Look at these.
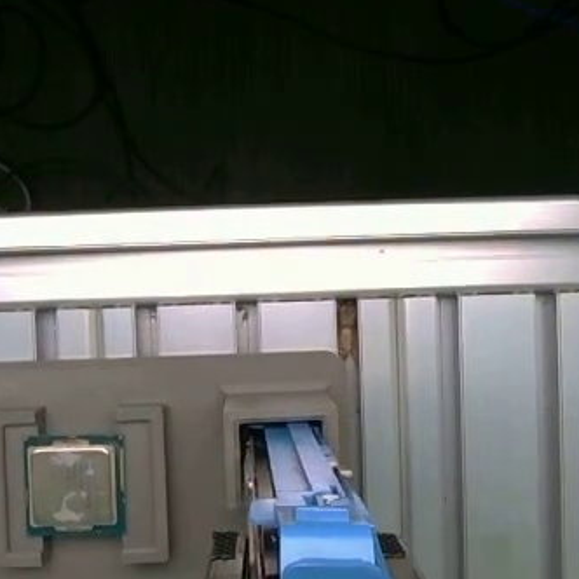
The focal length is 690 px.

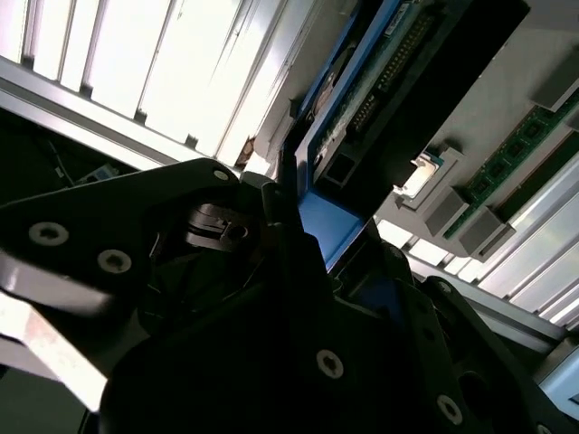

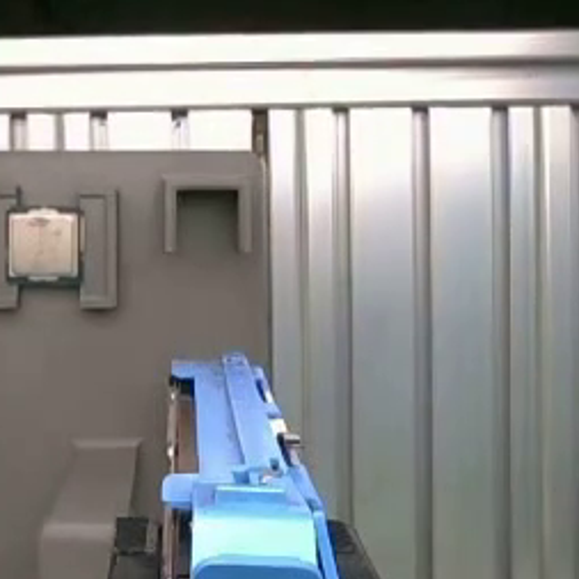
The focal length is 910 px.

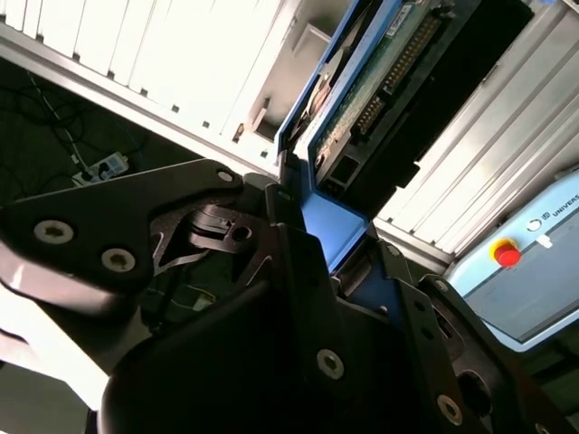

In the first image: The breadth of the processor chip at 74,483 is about 4 cm.
